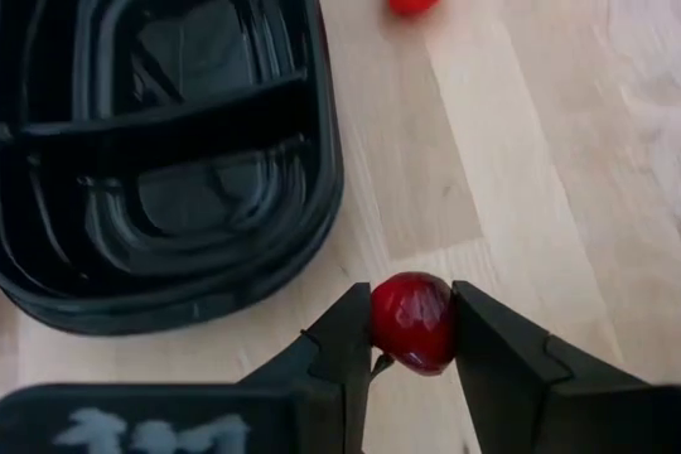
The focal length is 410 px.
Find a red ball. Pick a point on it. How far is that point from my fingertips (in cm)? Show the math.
Where the fingertips would meet: pixel (410, 297), depth ≈ 10.9 cm
Red ball: pixel (413, 302), depth ≈ 9.6 cm
Ahead = object depth − fingertip depth = 9.6 − 10.9 = -1.3 cm
Right of the fingertips ≈ -0.1 cm
Down from the fingertips ≈ -0.1 cm
Distance = √(ahead² + right² + down²) = √((-1.3)² + (-0.1)² + (-0.1)²) = 1.3 cm
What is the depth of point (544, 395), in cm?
5.8
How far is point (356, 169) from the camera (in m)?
0.216
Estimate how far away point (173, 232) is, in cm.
20.6
